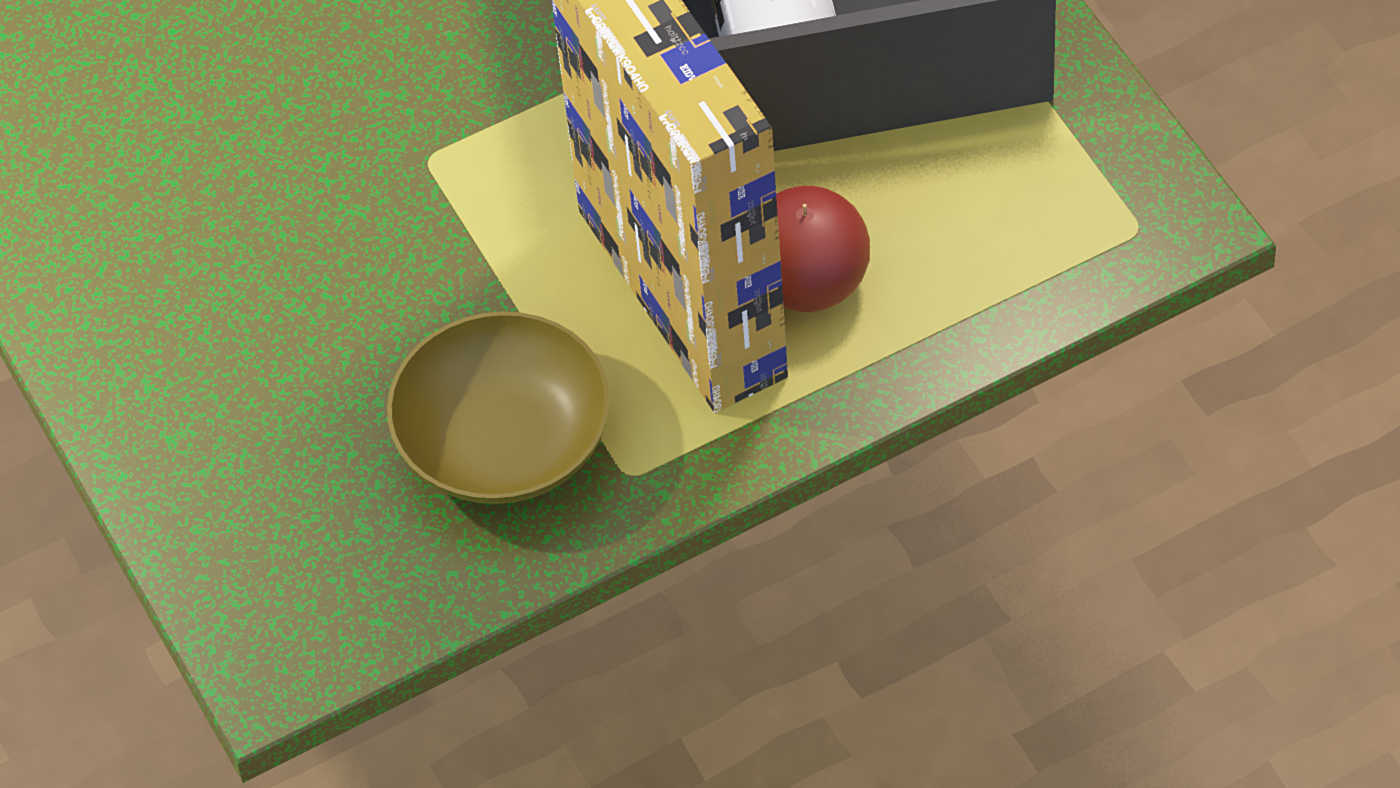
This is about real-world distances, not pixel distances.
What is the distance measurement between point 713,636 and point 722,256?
0.919m

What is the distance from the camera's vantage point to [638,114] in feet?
8.860

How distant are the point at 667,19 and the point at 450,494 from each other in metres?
0.341

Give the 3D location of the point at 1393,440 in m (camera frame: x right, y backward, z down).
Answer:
(0.578, -3.673, 0.039)

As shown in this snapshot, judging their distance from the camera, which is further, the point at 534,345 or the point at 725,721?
the point at 725,721

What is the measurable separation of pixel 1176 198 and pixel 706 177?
425mm

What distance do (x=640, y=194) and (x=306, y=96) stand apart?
34.6 centimetres

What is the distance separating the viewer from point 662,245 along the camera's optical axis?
279.2 centimetres

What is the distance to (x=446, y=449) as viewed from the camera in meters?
2.856

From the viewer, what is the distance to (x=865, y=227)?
287.8 cm

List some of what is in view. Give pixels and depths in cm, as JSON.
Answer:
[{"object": "bowl", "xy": [498, 407], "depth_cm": 287.2}]

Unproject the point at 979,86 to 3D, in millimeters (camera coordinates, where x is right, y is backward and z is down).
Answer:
(188, -2963, -207)

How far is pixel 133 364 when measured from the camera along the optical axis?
2913 mm

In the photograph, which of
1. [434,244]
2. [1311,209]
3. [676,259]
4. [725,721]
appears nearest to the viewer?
[676,259]

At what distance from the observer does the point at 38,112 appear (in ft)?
9.951

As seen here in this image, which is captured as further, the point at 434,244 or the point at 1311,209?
the point at 1311,209

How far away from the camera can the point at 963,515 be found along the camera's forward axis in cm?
365.5

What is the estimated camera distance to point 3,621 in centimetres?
364.7
